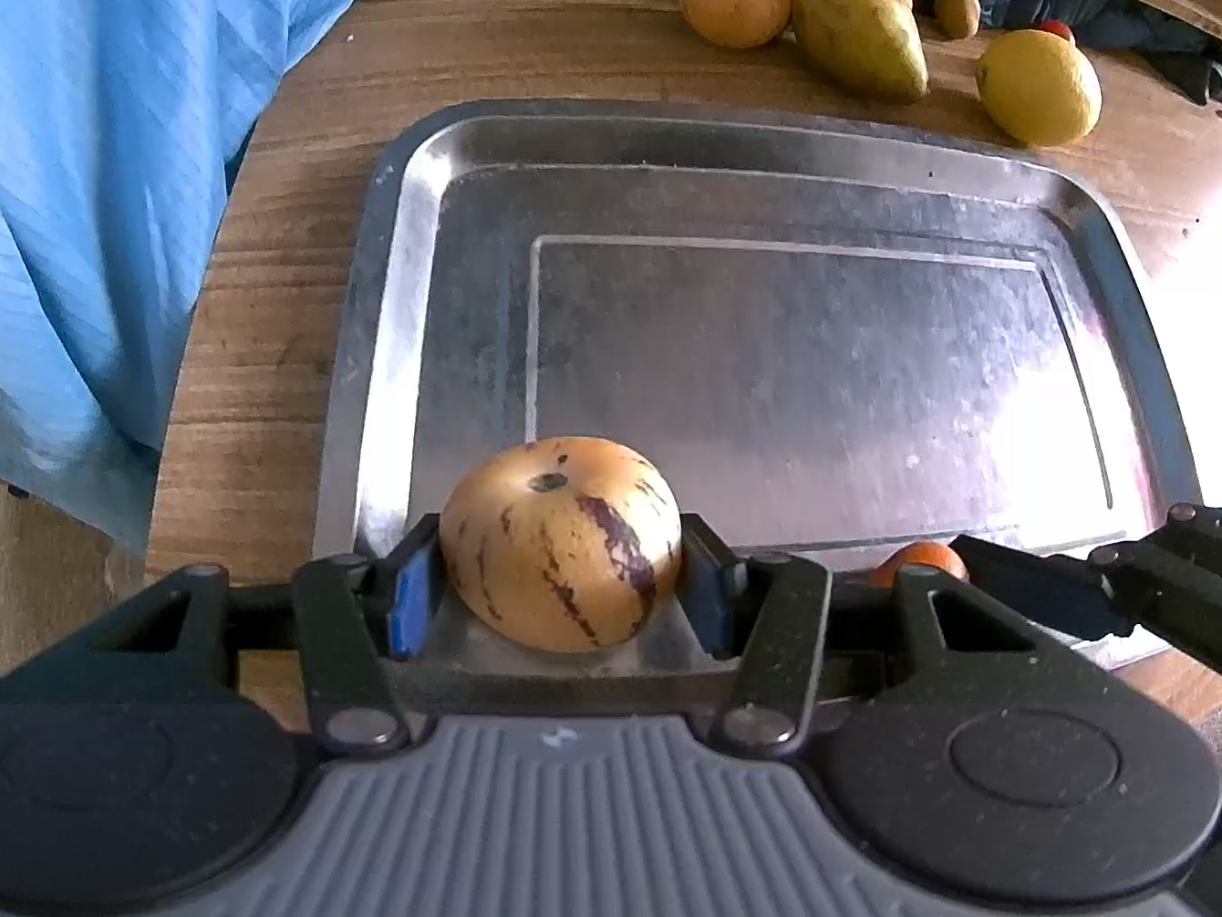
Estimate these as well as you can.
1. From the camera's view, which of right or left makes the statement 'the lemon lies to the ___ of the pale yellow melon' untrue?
Left
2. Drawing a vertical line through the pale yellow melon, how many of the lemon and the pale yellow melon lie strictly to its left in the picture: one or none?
None
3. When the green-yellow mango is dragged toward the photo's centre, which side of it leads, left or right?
Left
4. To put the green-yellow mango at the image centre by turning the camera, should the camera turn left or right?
Right
